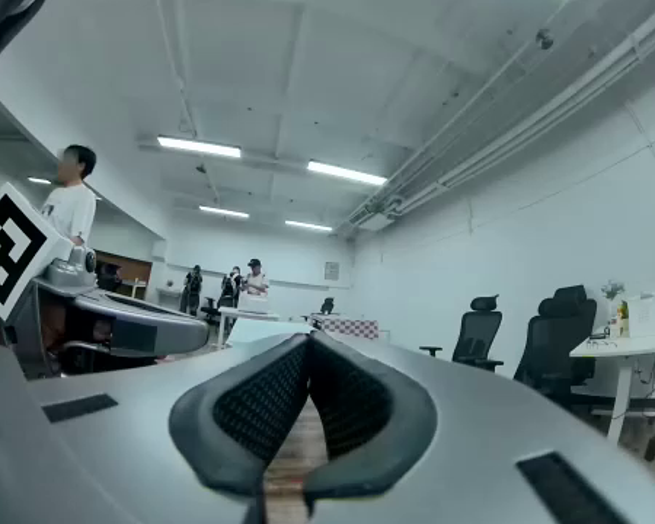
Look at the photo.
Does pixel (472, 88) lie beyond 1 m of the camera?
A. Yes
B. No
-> A.
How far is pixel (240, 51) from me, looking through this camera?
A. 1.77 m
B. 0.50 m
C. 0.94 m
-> A.
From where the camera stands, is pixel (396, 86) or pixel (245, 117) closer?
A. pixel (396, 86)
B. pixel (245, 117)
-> A.
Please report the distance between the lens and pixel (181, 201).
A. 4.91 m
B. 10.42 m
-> A.
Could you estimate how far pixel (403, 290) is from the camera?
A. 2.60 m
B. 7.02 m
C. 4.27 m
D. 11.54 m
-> C.
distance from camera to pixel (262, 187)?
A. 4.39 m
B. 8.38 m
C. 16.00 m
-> A.
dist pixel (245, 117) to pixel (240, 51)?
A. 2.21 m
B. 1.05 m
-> B.
